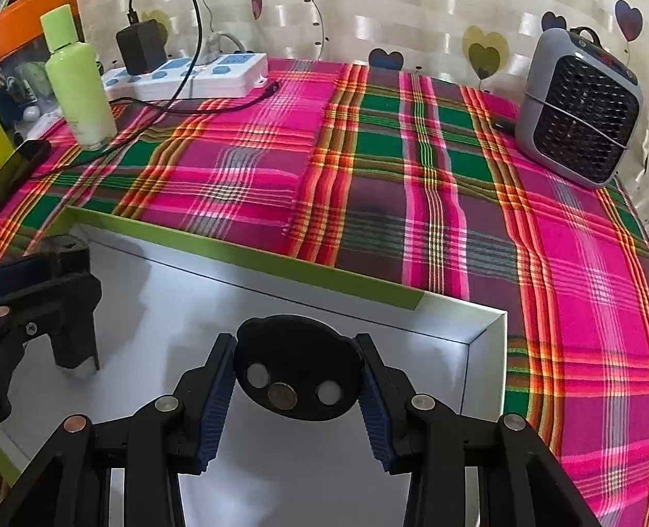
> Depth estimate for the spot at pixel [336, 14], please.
30.7 centimeters, roughly.
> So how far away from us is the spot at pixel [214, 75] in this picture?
The depth is 26.2 centimeters.
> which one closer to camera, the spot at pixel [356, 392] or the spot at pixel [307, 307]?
The spot at pixel [356, 392], it seems.
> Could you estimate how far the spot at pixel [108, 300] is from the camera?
Maybe 14.7 centimeters.
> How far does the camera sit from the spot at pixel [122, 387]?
Close to 12.2 centimeters.
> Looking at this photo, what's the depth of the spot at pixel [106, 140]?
The camera is 24.0 centimeters from the spot at pixel [106, 140].
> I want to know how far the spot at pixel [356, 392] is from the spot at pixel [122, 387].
My estimate is 11.0 centimeters.
